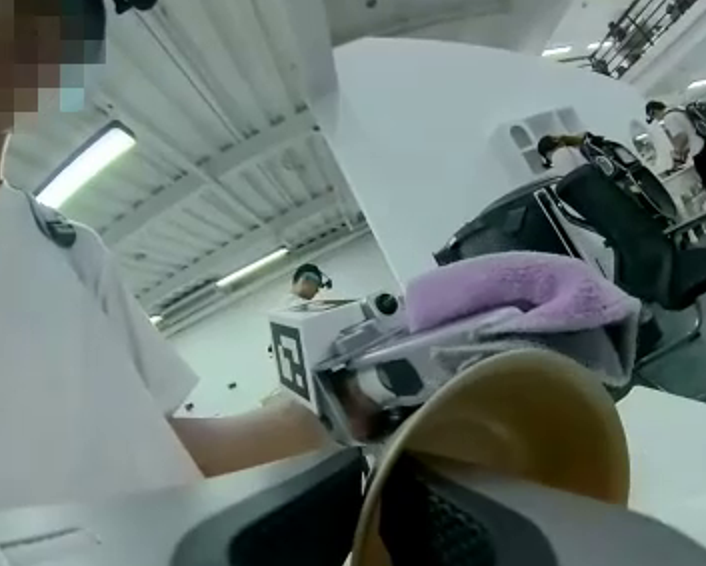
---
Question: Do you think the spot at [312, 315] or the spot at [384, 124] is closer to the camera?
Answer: the spot at [312, 315]

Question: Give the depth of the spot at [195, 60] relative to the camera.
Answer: 1.54 m

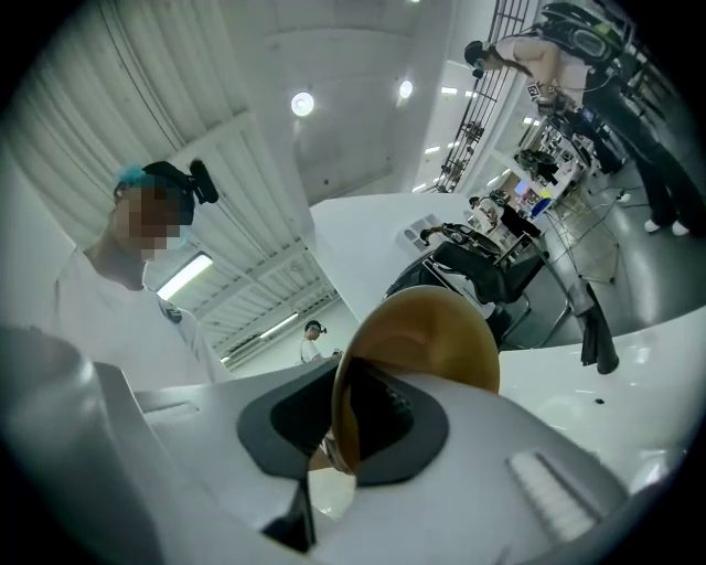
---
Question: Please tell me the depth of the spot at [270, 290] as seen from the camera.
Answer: 3.33 m

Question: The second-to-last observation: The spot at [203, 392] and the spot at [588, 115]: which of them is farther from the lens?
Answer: the spot at [203, 392]

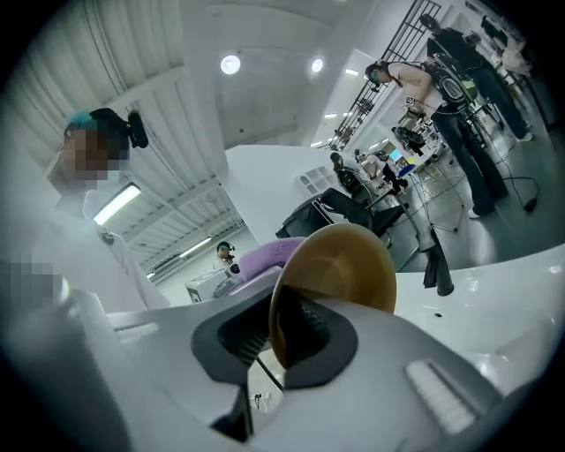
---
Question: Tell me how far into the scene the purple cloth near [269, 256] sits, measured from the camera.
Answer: 0.14 m

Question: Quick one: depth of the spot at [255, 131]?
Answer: 5.23 m

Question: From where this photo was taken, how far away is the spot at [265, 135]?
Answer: 5.76 m

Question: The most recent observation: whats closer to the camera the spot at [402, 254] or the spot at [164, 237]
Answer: the spot at [402, 254]

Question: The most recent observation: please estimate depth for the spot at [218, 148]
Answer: 1.66 m

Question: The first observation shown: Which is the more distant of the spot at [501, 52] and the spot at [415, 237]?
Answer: the spot at [501, 52]

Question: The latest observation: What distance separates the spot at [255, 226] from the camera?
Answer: 1.85 m

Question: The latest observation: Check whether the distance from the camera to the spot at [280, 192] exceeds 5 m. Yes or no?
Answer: no

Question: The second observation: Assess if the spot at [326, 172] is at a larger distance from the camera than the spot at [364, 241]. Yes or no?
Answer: yes

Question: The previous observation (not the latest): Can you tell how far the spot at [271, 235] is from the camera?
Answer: 2.26 m

